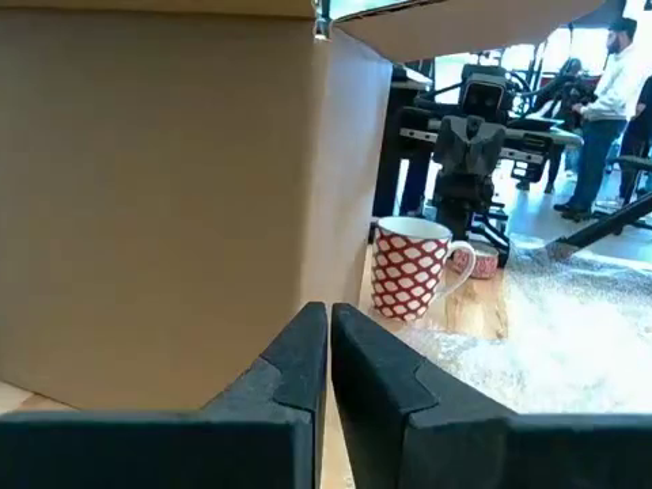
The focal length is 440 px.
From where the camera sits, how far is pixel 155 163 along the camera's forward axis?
210 mm

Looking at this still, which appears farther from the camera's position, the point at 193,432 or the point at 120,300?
the point at 120,300

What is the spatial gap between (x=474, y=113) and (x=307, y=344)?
520mm

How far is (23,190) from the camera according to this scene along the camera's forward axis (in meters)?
0.23

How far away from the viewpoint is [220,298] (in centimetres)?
22.5

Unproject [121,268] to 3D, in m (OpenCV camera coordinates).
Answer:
(-0.112, 0.013, 0.233)

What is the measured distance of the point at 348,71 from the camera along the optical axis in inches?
9.60

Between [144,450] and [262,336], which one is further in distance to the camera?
[262,336]

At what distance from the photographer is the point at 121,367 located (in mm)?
256

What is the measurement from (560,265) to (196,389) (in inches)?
23.60

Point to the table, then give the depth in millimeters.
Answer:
(616,347), 458 millimeters

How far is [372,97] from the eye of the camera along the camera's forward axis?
0.34 meters

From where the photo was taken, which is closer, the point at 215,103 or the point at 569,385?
the point at 215,103

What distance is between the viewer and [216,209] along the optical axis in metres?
0.21

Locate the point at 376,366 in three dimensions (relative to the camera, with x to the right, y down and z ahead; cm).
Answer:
(0.8, 2.0, 7.3)

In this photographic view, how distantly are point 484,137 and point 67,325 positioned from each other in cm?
46.8

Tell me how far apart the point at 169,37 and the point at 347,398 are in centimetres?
17.5

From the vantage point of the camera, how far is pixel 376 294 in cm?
48.4
